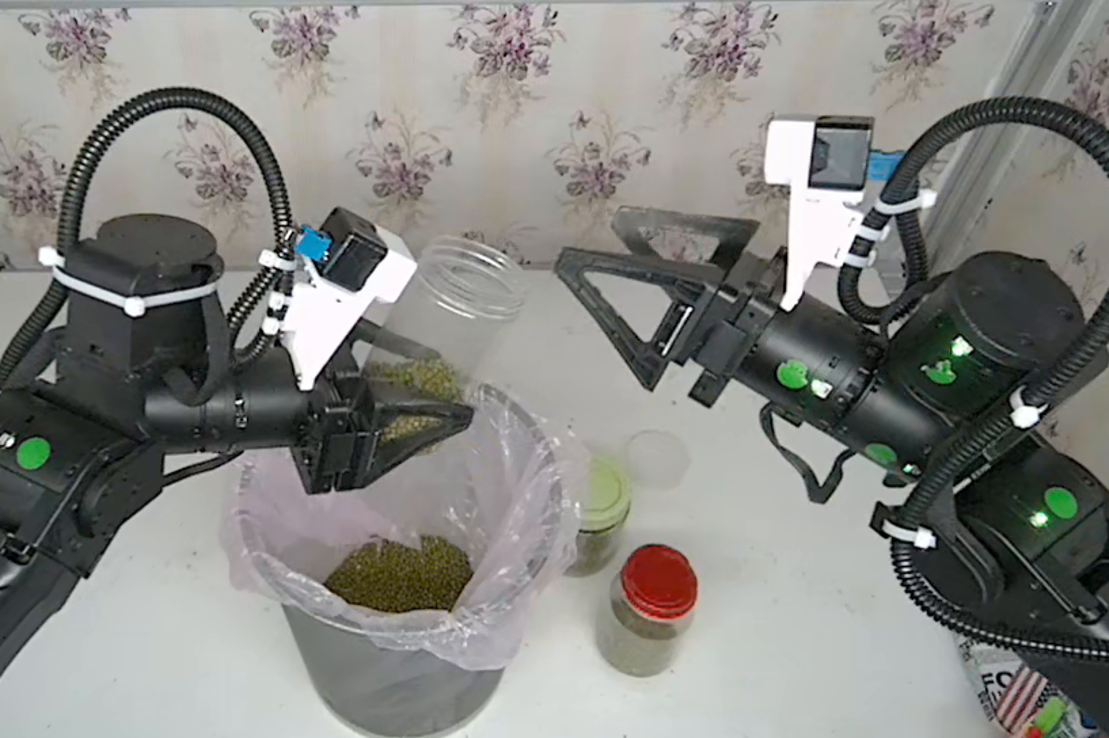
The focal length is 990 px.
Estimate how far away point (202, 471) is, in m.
0.57
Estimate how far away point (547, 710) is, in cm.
88.5
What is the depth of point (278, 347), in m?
0.55
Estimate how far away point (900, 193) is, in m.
0.47
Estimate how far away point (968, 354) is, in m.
0.42
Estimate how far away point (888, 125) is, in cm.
113.9
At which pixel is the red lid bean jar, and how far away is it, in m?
(654, 590), 0.823 m
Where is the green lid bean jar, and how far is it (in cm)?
(608, 503), 89.5 cm
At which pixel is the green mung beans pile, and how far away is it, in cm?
(418, 571), 92.5 cm
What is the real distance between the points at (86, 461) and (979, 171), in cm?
109.2
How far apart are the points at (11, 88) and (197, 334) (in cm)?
73.2
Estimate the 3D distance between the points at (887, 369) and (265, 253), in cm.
30.9
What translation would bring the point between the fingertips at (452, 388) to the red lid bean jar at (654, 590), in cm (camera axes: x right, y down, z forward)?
17.3, 17.3, 22.2
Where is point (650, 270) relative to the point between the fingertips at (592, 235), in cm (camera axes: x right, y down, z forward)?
1.7, 2.5, -6.5
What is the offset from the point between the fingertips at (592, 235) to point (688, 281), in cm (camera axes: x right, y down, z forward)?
3.2, 3.2, -7.8
